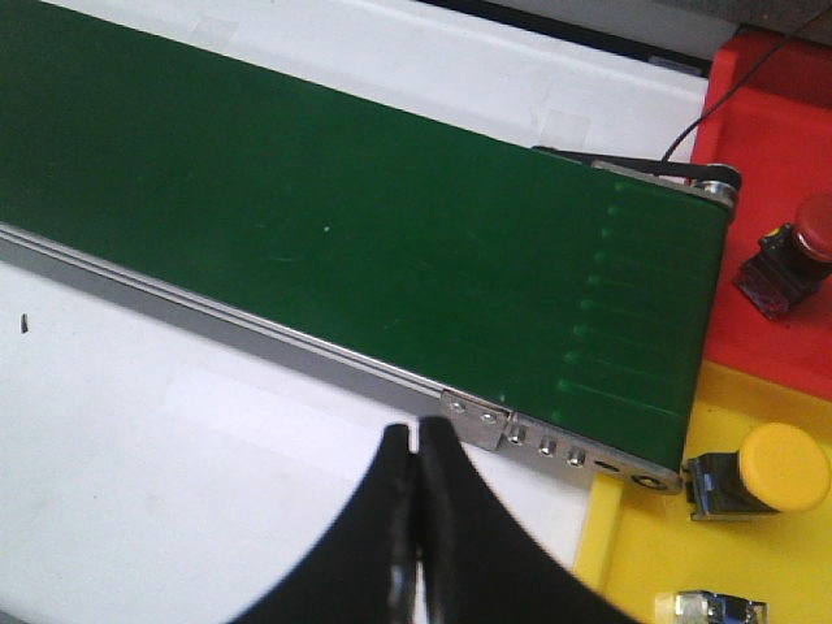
1. Viewed in portrait after an anticlockwise quarter-turn, does the yellow button at <784, 467> lie toward the top or bottom?
top
2. Cropping in from just one edge, from which edge, bottom or top, would the red round cap at <813, 221> survive longer than the yellow button at <784, 467>?
bottom
